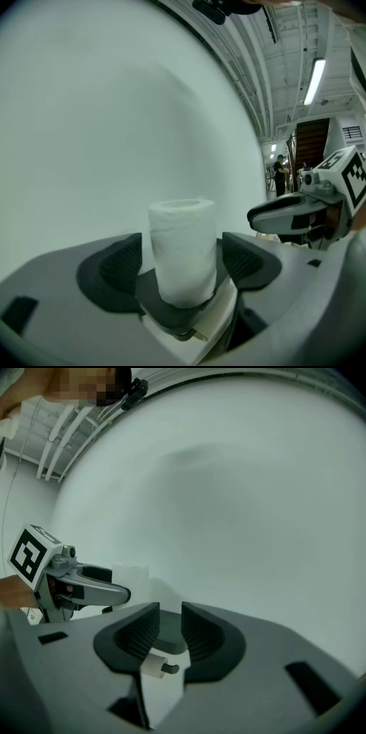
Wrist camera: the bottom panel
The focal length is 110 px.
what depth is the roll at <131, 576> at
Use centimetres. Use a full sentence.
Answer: The roll at <131, 576> sits 14.8 cm from the camera.
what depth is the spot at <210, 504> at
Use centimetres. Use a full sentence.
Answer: The spot at <210, 504> sits 20.0 cm from the camera.
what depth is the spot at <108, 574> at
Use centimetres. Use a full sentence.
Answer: The spot at <108, 574> sits 18.4 cm from the camera.
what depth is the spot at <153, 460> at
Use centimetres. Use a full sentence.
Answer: The spot at <153, 460> sits 26.2 cm from the camera.
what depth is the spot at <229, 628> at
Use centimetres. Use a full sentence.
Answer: The spot at <229, 628> sits 5.5 cm from the camera.
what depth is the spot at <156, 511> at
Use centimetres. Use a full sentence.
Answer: The spot at <156, 511> sits 23.8 cm from the camera.
